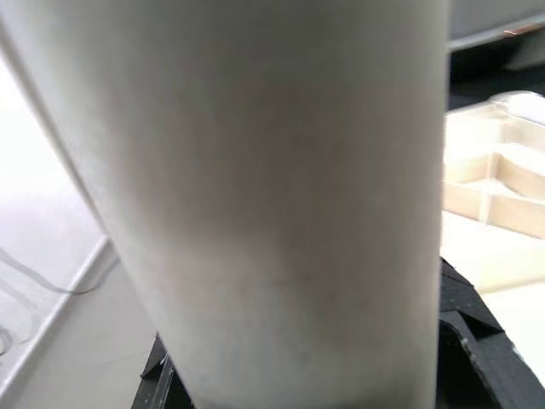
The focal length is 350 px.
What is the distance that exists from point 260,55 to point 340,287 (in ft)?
0.112

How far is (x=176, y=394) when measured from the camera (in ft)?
0.203

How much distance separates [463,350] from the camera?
2.35 inches

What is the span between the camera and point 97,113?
46 millimetres

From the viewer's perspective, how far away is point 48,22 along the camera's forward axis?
0.044 metres

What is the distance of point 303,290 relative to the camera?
5.1 centimetres

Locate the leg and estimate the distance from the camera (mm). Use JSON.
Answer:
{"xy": [282, 196], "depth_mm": 46}

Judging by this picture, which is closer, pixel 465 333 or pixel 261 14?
pixel 261 14

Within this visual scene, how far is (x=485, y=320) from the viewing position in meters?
0.064

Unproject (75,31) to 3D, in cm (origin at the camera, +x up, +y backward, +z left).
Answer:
(2.1, -4.3, 2.5)

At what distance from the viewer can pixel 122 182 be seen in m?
0.049

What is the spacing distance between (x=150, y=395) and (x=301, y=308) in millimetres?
36

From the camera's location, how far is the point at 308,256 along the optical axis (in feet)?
0.160

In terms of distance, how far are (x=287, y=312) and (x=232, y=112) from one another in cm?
3.0

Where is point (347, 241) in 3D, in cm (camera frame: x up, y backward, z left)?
(-0.6, -4.9, -1.0)
